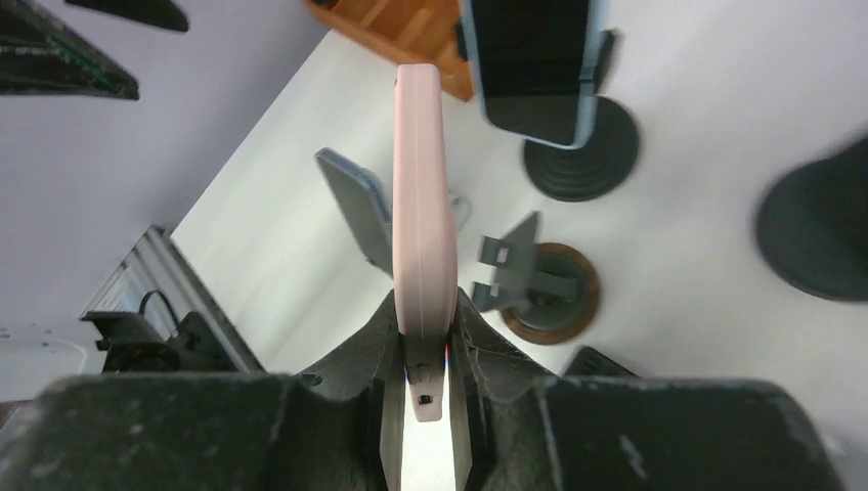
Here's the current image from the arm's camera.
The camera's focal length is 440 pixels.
**Question:** Give an estimate of the overall length of the pink-cased phone. (Unit: cm) A rough figure will do. Return JSON.
**Answer:** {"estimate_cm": 11}

**Question:** Please check if the pink-cased phone's width goes beyond 3 cm. Return JSON.
**Answer:** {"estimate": false}

